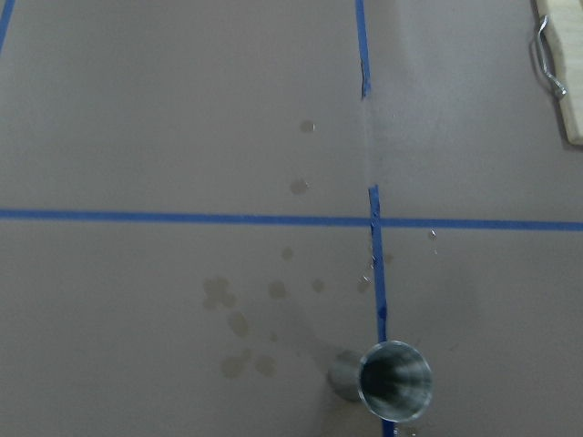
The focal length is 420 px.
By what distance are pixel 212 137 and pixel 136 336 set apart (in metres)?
0.207

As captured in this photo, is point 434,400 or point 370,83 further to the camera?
point 370,83

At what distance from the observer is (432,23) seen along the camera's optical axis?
0.515m

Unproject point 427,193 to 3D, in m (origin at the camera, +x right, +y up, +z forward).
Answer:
(0.141, 0.029, 0.441)

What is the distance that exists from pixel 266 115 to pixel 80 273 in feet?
0.789

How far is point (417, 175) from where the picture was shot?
0.447 metres

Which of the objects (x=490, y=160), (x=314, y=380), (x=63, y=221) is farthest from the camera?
(x=490, y=160)

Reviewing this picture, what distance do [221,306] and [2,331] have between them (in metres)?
0.188

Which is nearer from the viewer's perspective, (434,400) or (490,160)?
(434,400)

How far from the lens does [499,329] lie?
0.402m

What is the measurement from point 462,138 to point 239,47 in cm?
26.9

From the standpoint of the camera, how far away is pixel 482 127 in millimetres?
473

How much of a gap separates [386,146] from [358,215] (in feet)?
0.286

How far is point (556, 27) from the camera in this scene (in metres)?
0.508

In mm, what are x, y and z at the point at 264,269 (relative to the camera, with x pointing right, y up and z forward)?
(-26, -46, 400)

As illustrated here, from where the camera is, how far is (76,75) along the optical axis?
448 mm

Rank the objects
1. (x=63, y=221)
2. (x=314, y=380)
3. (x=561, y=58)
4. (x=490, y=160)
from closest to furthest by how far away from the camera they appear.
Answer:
(x=314, y=380) < (x=63, y=221) < (x=490, y=160) < (x=561, y=58)

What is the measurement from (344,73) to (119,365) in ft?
1.235

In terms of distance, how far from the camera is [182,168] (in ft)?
1.395

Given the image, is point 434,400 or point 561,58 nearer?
point 434,400

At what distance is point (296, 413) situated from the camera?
363 mm

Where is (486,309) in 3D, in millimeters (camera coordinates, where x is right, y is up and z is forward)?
(187, -85, 407)

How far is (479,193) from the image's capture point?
0.447m
